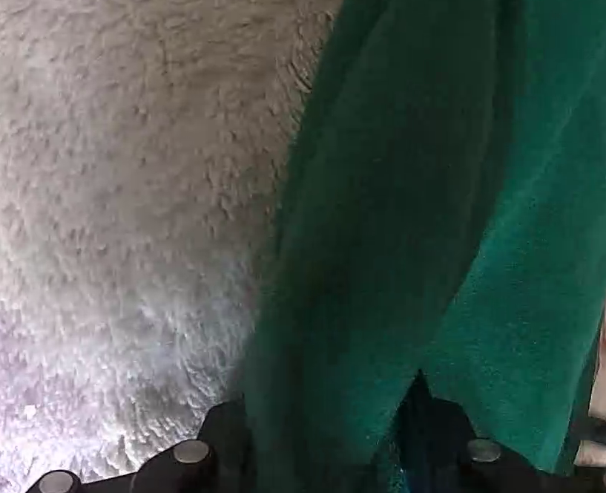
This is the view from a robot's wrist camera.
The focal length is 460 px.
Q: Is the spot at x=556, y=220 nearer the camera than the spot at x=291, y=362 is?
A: no
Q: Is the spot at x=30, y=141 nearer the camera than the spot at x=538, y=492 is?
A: no
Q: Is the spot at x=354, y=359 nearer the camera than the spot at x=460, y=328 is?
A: yes
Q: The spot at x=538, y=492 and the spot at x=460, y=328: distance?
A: ~3.2 in
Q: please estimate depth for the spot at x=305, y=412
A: ~3.5 in
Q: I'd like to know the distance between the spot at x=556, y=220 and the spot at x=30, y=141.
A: ~6.5 in
